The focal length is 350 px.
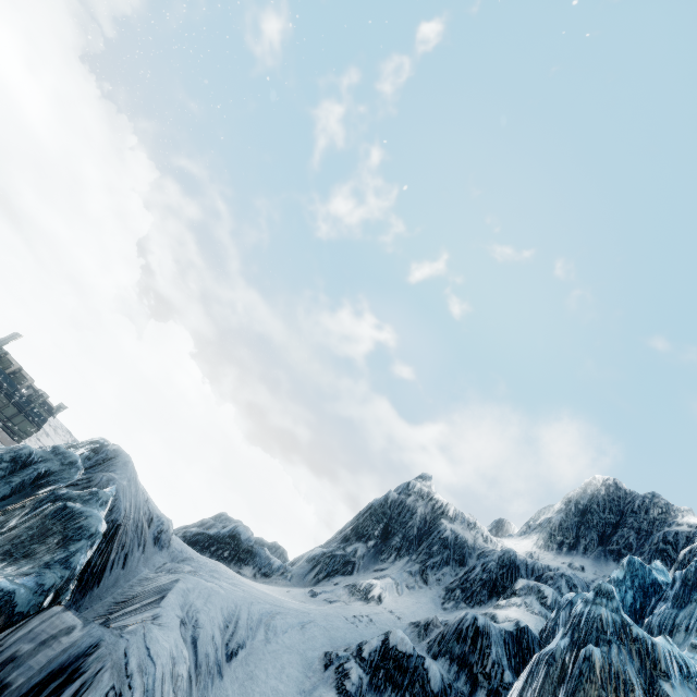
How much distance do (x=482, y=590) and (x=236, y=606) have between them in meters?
13.0

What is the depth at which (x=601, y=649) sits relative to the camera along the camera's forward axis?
7.60 metres

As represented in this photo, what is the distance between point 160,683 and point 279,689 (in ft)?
16.5

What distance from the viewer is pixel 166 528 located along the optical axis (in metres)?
11.2

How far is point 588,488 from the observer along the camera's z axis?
93.7 feet

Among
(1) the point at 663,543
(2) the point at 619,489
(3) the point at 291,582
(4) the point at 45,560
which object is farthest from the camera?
(2) the point at 619,489

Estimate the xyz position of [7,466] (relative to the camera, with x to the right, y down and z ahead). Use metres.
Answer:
(-6.95, 2.41, 7.09)

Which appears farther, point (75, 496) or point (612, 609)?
point (612, 609)

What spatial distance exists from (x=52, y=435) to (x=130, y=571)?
5430 centimetres

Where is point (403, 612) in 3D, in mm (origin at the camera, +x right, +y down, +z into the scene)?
(2343, 11249, 14844)

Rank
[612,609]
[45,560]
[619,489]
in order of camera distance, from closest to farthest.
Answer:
1. [45,560]
2. [612,609]
3. [619,489]

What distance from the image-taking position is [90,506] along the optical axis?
6.60m

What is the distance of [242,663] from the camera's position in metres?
8.01

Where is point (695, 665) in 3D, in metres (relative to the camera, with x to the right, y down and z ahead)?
(7.81, 7.15, 7.85)

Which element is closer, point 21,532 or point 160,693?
point 160,693

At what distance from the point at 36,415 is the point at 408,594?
120ft

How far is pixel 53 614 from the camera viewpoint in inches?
171

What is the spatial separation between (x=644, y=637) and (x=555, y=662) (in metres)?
2.14

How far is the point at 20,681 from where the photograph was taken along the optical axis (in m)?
3.84

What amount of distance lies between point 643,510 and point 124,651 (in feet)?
106

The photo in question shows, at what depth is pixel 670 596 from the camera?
11.1 m

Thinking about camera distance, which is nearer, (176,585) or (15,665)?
(15,665)

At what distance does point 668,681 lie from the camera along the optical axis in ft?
24.0
